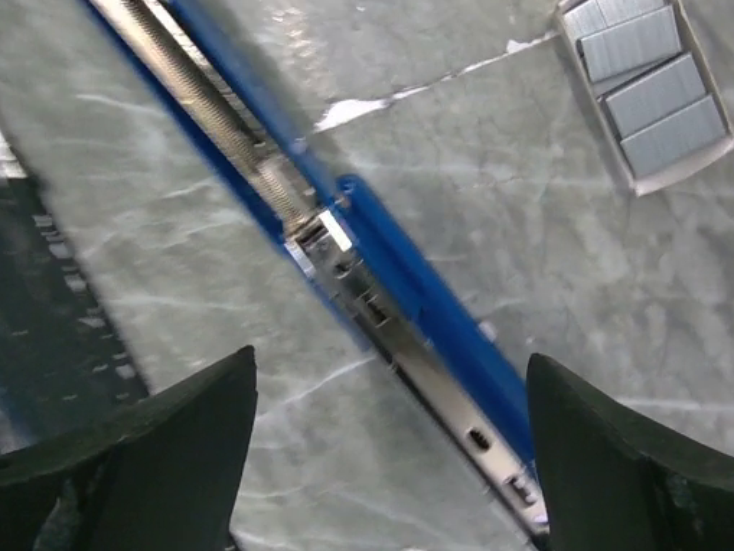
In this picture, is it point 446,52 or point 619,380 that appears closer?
point 446,52

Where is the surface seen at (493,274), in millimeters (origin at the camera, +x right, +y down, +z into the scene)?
(43, 0, 191)

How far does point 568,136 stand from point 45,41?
0.173 meters

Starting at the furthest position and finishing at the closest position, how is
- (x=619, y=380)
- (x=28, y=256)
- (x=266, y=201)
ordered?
(x=28, y=256) → (x=619, y=380) → (x=266, y=201)

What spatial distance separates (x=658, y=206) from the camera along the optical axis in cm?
17.5

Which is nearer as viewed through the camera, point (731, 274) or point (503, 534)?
point (731, 274)

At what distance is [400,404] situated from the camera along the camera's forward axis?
213 mm

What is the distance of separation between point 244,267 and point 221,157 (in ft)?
0.156

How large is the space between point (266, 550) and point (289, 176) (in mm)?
168

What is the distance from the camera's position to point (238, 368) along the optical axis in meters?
0.137

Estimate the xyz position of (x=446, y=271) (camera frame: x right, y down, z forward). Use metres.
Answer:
(0.027, -0.001, 0.194)

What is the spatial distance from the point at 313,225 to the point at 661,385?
0.133 m

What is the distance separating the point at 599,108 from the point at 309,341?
0.411 ft

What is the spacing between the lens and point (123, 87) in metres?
0.196

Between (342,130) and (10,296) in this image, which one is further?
(10,296)

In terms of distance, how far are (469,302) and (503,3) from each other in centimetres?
9.4

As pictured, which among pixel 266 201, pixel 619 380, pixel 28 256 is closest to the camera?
pixel 266 201

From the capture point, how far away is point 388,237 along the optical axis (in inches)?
7.38

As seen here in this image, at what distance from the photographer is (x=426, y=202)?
188 mm

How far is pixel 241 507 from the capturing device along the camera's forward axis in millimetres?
242

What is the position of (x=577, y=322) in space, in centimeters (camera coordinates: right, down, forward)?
(7.3, 1.6, 19.1)

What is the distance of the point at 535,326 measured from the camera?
194mm

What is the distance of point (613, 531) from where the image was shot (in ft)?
0.269
